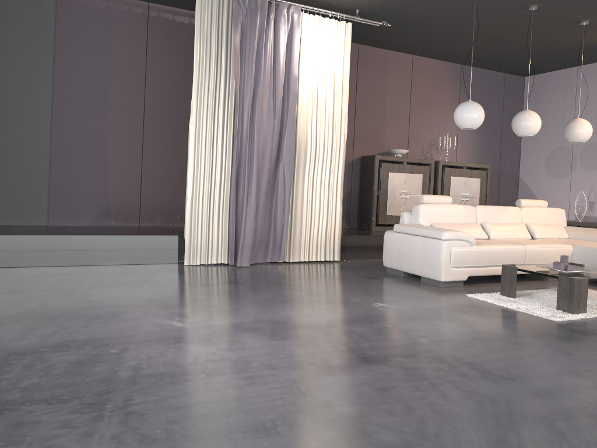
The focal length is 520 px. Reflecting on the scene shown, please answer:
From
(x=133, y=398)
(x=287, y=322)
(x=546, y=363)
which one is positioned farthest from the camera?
(x=287, y=322)

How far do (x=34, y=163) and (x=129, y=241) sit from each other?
1563 mm

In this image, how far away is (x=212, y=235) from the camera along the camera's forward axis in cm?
549

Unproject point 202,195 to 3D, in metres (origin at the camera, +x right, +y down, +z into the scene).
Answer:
(-1.01, -0.04, 5.41)

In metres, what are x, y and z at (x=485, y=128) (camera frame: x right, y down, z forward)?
(3.17, -1.18, 8.74)

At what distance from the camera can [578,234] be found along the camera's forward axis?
6.19m

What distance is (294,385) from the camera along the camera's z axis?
2276 millimetres

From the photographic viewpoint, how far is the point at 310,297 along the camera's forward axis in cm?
410

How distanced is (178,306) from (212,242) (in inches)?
75.3

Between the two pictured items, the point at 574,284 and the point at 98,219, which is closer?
the point at 574,284

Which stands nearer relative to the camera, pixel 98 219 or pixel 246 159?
pixel 246 159

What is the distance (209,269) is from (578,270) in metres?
3.37

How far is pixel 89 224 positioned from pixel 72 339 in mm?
3509

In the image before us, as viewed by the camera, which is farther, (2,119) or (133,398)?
(2,119)

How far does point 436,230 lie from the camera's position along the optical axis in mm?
4885

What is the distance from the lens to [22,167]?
5704mm

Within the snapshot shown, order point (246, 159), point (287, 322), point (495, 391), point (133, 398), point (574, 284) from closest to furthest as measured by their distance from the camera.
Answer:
point (133, 398)
point (495, 391)
point (287, 322)
point (574, 284)
point (246, 159)

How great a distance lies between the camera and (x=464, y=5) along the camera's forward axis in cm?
581

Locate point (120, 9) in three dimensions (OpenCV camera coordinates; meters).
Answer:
(-2.09, -2.22, 6.07)

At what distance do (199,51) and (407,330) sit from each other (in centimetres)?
357

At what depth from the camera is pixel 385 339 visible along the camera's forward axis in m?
3.05

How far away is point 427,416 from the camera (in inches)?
79.8

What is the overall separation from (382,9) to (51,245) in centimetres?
442
